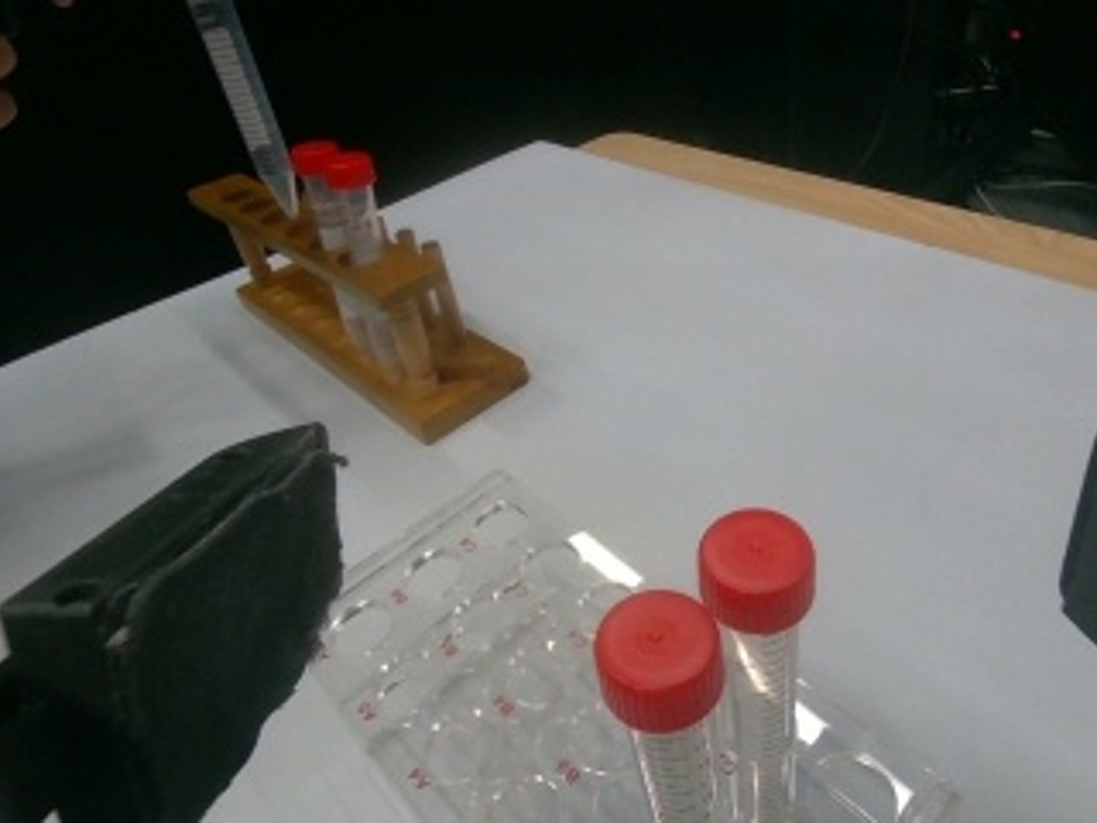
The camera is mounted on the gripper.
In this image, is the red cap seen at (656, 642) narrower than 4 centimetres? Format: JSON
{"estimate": true}
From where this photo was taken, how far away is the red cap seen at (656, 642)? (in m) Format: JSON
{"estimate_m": 0.120}
